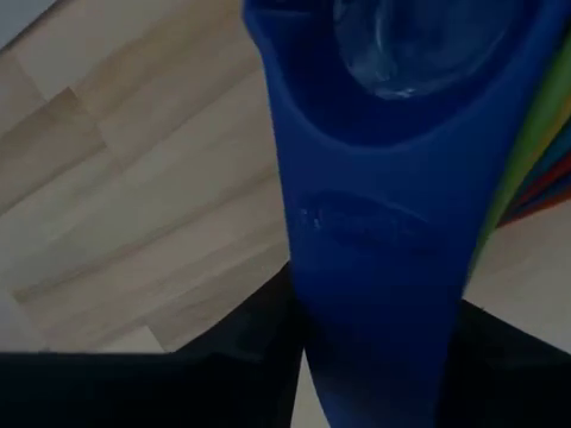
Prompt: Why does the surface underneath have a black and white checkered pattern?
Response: It isn't checkered; it has a pale brown wood-grain pattern.

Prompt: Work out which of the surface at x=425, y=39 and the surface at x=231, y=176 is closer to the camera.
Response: surface at x=425, y=39

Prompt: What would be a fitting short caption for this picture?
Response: Close-up of a blue plastic handle

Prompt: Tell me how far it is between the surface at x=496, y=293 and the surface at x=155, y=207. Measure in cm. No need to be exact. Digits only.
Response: 13

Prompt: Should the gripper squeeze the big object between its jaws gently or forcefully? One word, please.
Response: Gently

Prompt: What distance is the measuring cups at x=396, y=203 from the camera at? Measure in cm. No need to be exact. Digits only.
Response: 7

